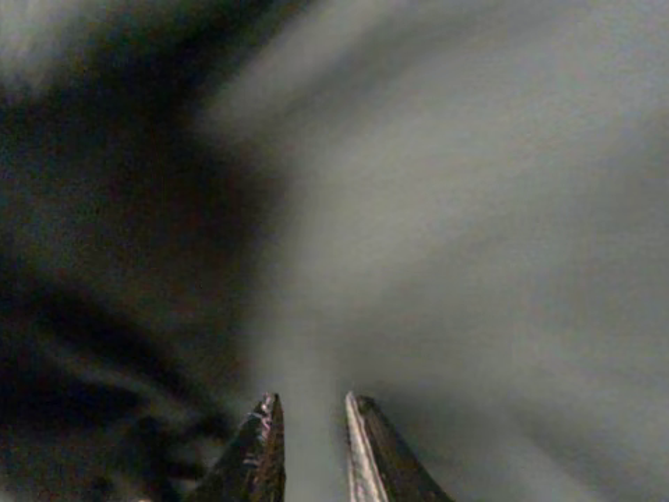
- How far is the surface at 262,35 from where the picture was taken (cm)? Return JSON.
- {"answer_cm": 14.1}
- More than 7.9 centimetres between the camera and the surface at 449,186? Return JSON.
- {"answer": true}
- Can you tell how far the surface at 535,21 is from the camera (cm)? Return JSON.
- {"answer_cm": 10.7}
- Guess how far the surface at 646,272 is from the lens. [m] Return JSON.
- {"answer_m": 0.104}
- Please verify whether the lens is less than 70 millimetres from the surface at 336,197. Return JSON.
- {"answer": false}
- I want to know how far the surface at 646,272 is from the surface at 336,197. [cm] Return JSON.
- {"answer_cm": 8.1}
